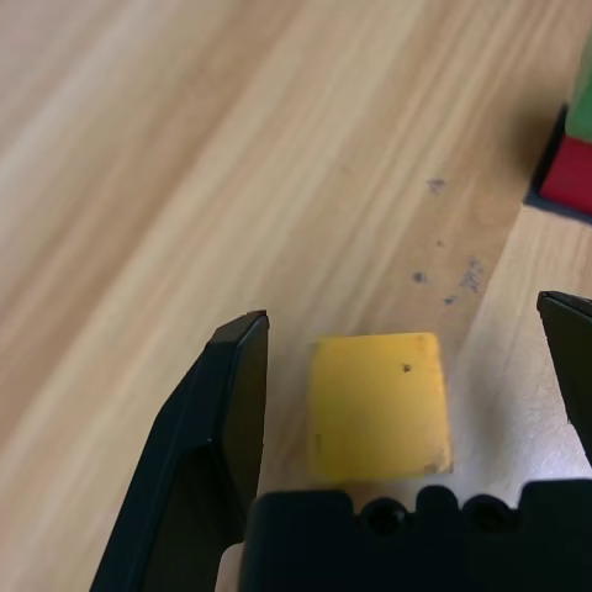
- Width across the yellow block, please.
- 1.5 inches
